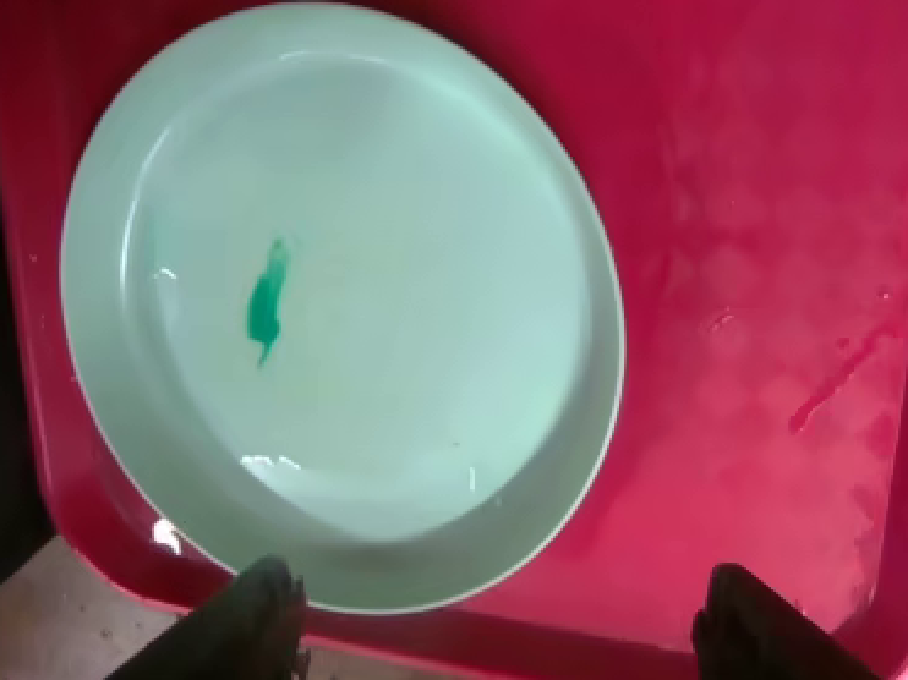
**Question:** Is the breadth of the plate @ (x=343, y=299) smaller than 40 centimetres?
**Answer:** Yes

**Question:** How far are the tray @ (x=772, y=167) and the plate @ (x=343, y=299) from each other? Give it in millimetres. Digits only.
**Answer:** 135

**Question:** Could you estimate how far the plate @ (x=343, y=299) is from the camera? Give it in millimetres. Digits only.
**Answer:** 257

